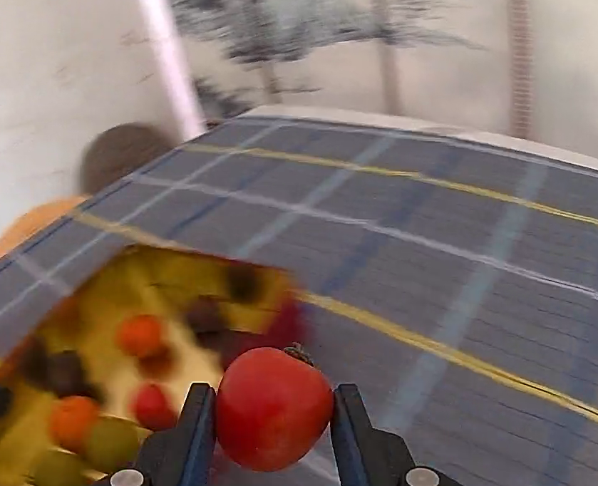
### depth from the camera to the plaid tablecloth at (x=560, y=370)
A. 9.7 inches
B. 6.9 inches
A

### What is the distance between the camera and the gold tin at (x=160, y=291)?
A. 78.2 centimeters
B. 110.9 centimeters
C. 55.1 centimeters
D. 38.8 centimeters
D

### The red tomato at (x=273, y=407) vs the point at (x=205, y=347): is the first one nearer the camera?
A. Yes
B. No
A

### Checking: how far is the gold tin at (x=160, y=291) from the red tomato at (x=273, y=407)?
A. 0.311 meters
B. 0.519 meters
A

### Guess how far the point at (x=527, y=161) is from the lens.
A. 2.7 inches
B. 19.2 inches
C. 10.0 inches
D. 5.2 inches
B

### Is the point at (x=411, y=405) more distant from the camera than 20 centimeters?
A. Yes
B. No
A

